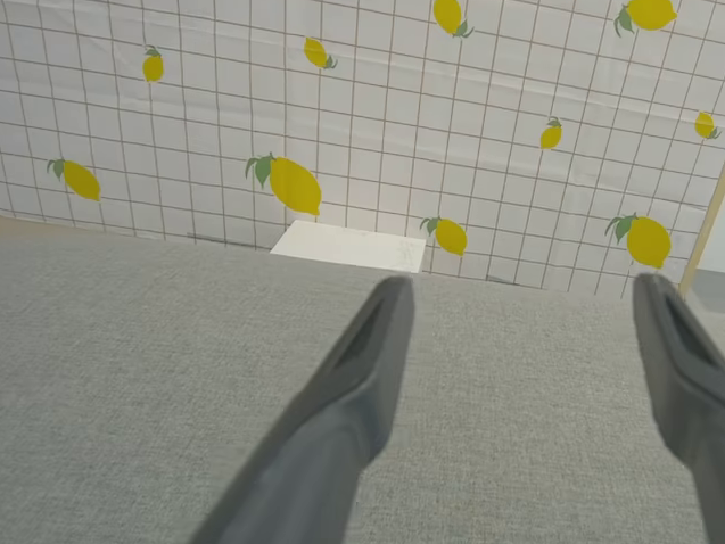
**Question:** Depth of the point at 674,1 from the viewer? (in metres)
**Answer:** approximately 0.673 metres

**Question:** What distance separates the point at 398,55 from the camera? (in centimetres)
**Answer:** approximately 79.3 centimetres

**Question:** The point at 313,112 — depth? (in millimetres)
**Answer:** approximately 861 millimetres

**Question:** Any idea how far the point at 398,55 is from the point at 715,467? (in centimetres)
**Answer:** approximately 80.4 centimetres

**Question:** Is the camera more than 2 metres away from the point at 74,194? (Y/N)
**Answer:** N

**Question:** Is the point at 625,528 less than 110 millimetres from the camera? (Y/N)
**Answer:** N

